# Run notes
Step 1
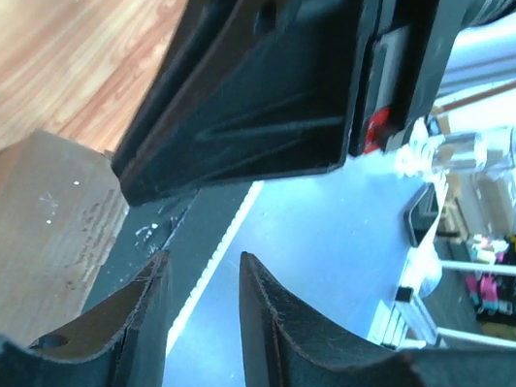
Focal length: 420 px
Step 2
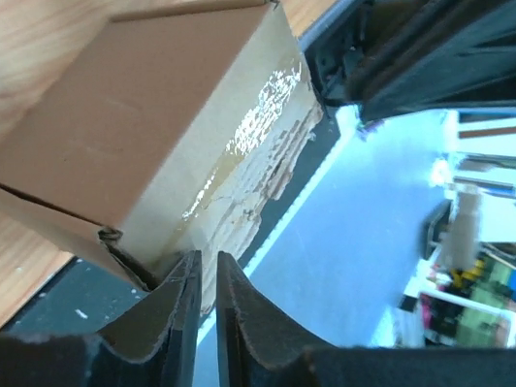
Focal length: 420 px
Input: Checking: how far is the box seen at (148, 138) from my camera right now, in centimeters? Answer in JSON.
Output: {"value_cm": 13.7}
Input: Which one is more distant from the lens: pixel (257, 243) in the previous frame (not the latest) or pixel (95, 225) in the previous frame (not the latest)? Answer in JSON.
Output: {"value": "pixel (257, 243) in the previous frame (not the latest)"}
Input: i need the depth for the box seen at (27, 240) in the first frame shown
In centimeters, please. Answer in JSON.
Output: {"value_cm": 17.8}
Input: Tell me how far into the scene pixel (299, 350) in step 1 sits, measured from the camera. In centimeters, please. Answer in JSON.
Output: {"value_cm": 6.6}
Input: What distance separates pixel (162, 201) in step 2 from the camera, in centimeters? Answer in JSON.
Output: {"value_cm": 12.8}
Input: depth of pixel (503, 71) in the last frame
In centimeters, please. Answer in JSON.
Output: {"value_cm": 16.7}
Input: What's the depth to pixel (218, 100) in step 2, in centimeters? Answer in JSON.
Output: {"value_cm": 14.1}
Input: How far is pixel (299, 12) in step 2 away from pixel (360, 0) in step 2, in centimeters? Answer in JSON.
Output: {"value_cm": 9.6}
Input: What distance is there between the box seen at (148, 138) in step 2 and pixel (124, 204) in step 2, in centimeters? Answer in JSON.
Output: {"value_cm": 2.8}
